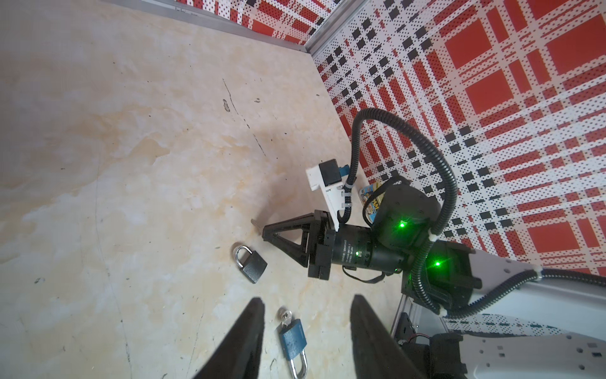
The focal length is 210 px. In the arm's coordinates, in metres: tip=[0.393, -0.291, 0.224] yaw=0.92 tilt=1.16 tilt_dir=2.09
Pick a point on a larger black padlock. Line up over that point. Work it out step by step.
Larger black padlock: pixel (253, 267)
Going straight down, the gripper lands at: (173, 319)
Offset right in the picture ≈ 0.081 m
Offset up in the picture ≈ 0.059 m
Picture right, in the arm's axes = (cos(yaw), sin(yaw)) = (cos(0.92), sin(0.92)) = (0.606, 0.796)
Picture up, in the arm's axes = (-sin(yaw), cos(yaw)) = (-0.796, 0.606)
Move = offset right × picture right + offset up × picture up = 0.081 × (0.606, 0.796) + 0.059 × (-0.796, 0.606) = (0.002, 0.100) m
New position = tip + move = (0.393, -0.291) + (0.002, 0.100) = (0.395, -0.191) m
Distance to move = √(0.002² + 0.100²) = 0.100 m
Lined up to begin with (within 0.02 m)? 0.100 ≥ 0.02, so no
